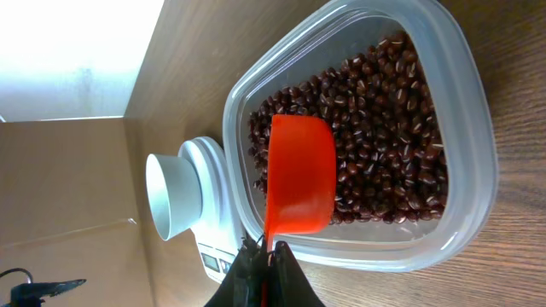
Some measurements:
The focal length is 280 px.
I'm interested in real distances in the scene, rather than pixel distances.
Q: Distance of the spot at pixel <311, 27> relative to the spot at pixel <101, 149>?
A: 1.156 m.
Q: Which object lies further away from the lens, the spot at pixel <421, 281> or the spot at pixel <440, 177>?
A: The spot at pixel <421, 281>.
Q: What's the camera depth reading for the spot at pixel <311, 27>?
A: 0.127 m.
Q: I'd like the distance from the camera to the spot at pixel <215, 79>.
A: 0.386 m.
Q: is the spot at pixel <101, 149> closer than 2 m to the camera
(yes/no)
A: Yes.
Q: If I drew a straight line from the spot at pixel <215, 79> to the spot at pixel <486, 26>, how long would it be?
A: 0.314 m.
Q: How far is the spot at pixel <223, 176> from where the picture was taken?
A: 0.346 m.
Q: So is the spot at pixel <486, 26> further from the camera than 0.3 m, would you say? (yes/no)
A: No.
